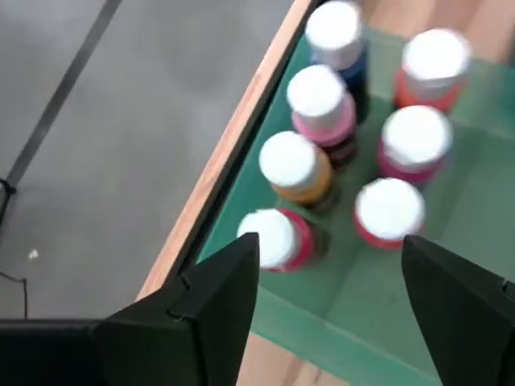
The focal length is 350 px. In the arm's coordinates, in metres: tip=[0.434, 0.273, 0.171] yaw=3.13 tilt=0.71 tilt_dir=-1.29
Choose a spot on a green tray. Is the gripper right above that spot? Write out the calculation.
Green tray: pixel (491, 216)
Where the gripper would land: (366, 287)
Error right in the image ≈ 0.087 m
Error up in the image ≈ 0.045 m
Image right, in the arm's axes = (cos(yaw), sin(yaw)) = (cos(3.13), sin(3.13)) = (-1.000, 0.012)
Image up, in the arm's axes = (-sin(yaw), cos(yaw)) = (-0.012, -1.000)
Move = error right * image right + error up * image up = 0.087 * (-1.000, 0.012) + 0.045 * (-0.012, -1.000) = (-0.088, -0.044) m
Target = tip + move = (0.434, 0.273) + (-0.088, -0.044) = (0.346, 0.229) m
Distance to move = sqrt((-0.088)^2 + (-0.044)^2) = 0.098 m
Lined up (within 0.02 m)? 0.098 >= 0.02, so no
